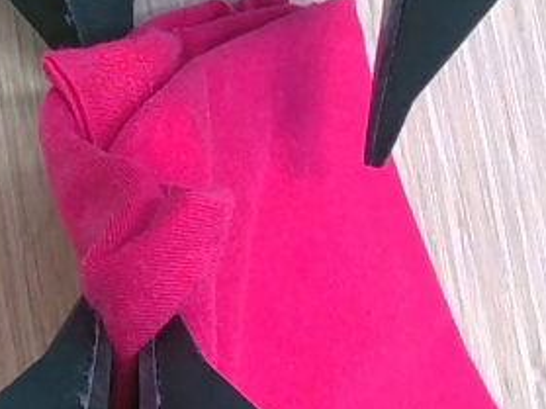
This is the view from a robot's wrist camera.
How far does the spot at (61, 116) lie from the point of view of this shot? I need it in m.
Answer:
0.159
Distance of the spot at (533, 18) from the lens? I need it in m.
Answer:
0.414
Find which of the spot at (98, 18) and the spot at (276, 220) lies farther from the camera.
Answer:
spot at (276, 220)
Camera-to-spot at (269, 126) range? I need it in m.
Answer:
0.247
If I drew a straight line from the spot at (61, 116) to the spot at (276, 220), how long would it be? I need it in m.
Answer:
0.099
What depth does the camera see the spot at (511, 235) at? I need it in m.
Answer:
0.366
